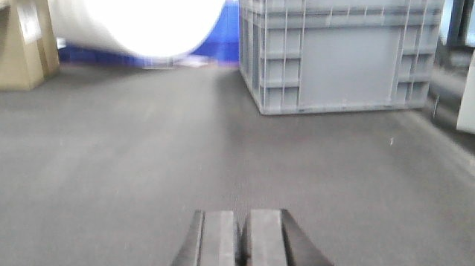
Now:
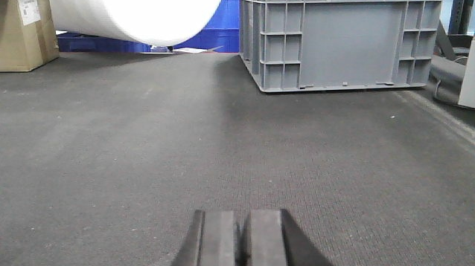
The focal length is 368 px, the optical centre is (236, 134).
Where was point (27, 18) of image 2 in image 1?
[28, 33]
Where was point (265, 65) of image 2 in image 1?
[265, 88]
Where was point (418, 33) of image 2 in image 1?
[416, 56]
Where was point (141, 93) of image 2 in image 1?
[142, 114]
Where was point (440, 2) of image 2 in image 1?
[438, 23]
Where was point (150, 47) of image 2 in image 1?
[151, 62]
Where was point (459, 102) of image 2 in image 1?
[458, 126]
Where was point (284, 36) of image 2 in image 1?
[284, 60]
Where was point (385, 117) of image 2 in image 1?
[383, 143]
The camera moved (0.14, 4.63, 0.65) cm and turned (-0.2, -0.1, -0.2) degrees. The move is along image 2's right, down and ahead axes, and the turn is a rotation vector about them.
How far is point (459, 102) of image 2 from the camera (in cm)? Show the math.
In image 1: (458, 126)
Lens distortion: small
Corrected for the turn = (458, 126) rotated by (0.2, 0.1, 0.2) degrees = (459, 125)
Shift in y = 125 - 102 = 23 px
Pixels from centre = 125 - 134 = -9 px
Depth = (focal length * move down - pixels from centre * move ahead) / shift = (368 * 4.63 - (-9) * 0.65) / 23 = (1703.84 - (-5.85)) / 23 = 1709.69 / 23 = 74.3 cm
